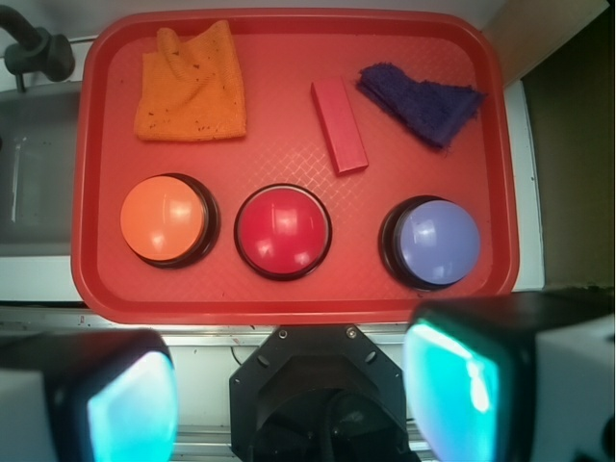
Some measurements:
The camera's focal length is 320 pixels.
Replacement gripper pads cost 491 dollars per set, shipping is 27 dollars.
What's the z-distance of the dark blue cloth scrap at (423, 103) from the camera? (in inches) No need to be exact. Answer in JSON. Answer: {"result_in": 11}
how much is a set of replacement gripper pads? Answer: 491 dollars
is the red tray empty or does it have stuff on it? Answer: The red tray has several things on it.
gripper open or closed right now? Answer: It's open
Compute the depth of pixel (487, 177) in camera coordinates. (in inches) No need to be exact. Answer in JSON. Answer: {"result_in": 12}
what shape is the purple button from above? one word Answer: Round
